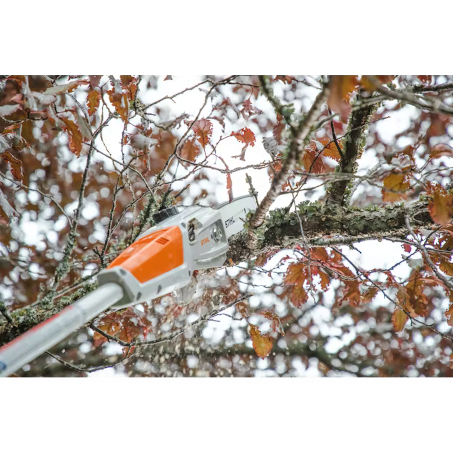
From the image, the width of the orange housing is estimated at 76 mm.
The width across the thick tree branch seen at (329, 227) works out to 89 mm.
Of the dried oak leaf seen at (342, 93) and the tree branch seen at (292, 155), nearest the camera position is the dried oak leaf.
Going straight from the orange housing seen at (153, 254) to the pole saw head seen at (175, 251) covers 66 mm.
